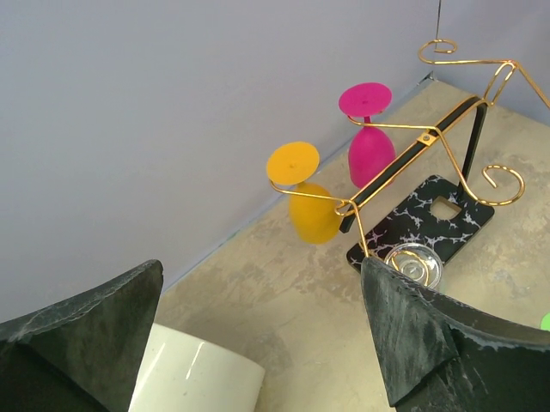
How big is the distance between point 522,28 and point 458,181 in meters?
0.324

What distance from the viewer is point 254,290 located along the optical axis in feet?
2.236

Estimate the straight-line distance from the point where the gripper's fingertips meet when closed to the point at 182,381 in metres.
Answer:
0.315

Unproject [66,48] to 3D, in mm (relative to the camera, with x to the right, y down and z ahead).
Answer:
(-268, -202, 415)

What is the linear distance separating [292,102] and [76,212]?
44.1 cm

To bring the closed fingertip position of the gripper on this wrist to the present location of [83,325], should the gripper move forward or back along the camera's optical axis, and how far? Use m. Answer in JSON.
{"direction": "back", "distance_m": 0.062}

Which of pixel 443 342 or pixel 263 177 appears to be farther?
pixel 263 177

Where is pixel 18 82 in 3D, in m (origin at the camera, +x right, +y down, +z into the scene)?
(-0.322, -0.156, 0.408)

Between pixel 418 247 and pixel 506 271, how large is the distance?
342 mm

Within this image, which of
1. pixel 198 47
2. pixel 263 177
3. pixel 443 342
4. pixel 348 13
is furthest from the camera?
pixel 263 177

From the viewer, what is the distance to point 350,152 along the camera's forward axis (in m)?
0.564

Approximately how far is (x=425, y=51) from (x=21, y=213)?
36.30 inches

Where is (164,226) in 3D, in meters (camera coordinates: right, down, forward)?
(-0.227, 0.034, 0.660)

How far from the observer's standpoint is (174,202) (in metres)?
0.641

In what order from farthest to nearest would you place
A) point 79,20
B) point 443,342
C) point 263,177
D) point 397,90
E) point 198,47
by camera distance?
point 397,90 → point 263,177 → point 198,47 → point 79,20 → point 443,342

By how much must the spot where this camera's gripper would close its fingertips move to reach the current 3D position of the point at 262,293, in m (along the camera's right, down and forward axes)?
(-0.026, 0.146, 0.524)

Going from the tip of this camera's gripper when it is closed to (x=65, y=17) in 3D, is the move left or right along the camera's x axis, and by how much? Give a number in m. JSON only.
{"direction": "left", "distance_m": 0.249}

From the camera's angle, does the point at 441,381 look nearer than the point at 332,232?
Yes

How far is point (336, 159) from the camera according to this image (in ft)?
2.673

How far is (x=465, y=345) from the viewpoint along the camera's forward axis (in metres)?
0.068

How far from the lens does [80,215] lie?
21.45 inches

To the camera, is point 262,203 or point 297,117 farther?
point 262,203

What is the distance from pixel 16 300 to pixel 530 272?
0.873m

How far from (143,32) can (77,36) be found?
0.270ft

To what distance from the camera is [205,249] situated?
0.760m

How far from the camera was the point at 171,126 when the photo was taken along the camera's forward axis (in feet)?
1.819

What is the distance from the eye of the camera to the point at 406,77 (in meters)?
0.845
